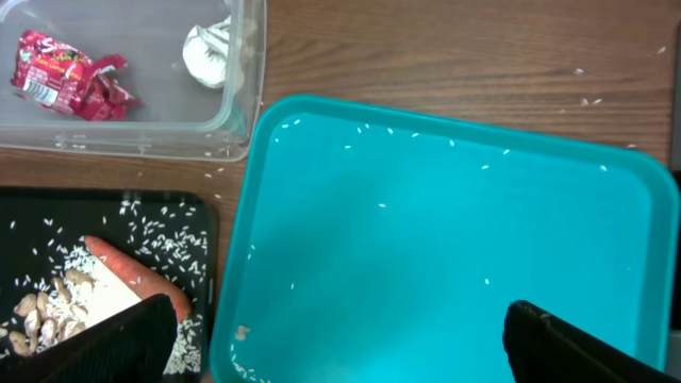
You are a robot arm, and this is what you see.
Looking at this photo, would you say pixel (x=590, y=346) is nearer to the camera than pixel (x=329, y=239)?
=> Yep.
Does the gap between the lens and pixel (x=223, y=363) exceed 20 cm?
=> Yep.
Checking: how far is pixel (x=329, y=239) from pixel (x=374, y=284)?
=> Approx. 6.2 cm.
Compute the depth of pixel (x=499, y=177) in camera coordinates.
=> Approx. 34.4 cm.
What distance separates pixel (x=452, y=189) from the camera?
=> Approx. 34.4 cm.
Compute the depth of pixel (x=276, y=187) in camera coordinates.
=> Approx. 34.8 cm.
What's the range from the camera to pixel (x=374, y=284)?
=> Approx. 33.7 cm.
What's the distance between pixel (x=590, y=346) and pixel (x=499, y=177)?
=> Approx. 30.0 cm.
